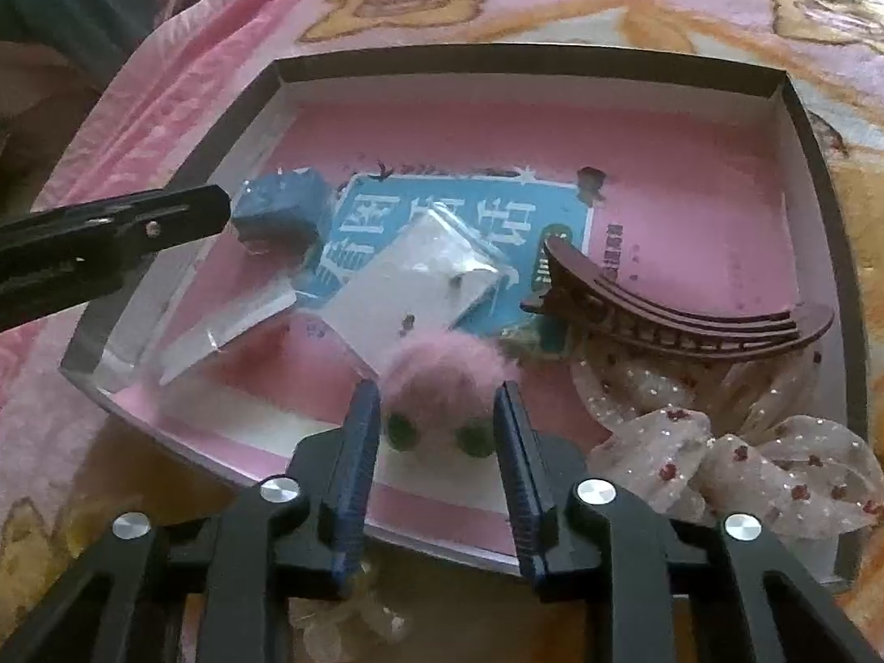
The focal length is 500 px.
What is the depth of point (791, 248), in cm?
17.0
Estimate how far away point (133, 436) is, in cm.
19.1
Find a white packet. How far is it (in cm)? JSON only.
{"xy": [413, 290], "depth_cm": 18.6}
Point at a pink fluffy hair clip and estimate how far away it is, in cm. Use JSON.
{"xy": [444, 389], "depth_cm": 14.2}
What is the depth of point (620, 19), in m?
0.296
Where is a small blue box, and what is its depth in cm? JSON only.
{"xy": [279, 205], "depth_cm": 21.5}
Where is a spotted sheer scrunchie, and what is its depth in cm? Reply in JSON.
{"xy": [736, 447], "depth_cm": 10.6}
